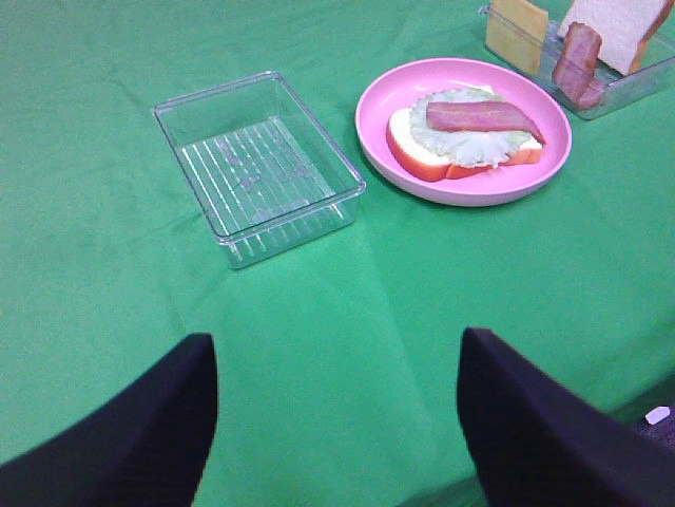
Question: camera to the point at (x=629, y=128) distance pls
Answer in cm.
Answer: 56.2 centimeters or so.

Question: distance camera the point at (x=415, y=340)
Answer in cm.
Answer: Looks like 39.9 centimeters.

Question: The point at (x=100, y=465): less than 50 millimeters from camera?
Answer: no

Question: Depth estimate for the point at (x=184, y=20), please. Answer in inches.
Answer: Around 27.6 inches.

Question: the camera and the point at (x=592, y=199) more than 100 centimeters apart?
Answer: no

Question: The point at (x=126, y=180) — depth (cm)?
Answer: Somewhere near 50.7 centimeters.

